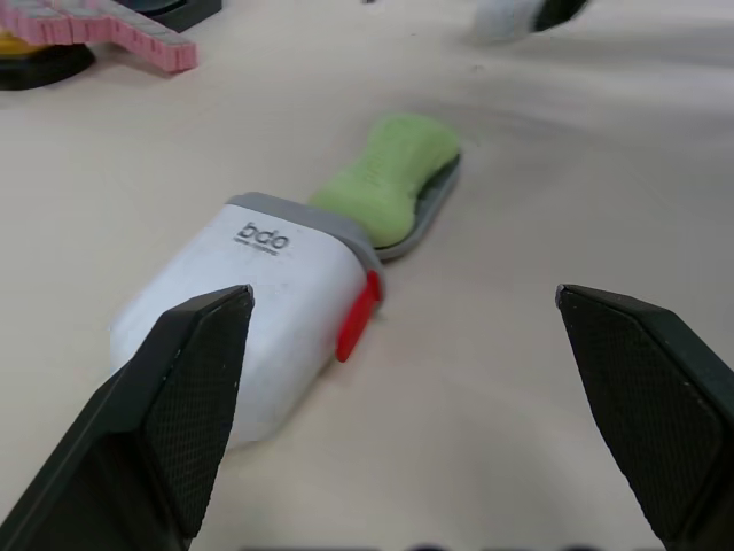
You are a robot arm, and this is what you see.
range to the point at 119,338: 14.0 cm.
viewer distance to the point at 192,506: 6.9 cm.
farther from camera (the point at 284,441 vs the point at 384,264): The point at 384,264.
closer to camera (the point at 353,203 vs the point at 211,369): The point at 211,369.
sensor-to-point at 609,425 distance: 8.4 cm.
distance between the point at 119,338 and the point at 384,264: 10.7 cm.
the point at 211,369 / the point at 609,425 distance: 7.4 cm.
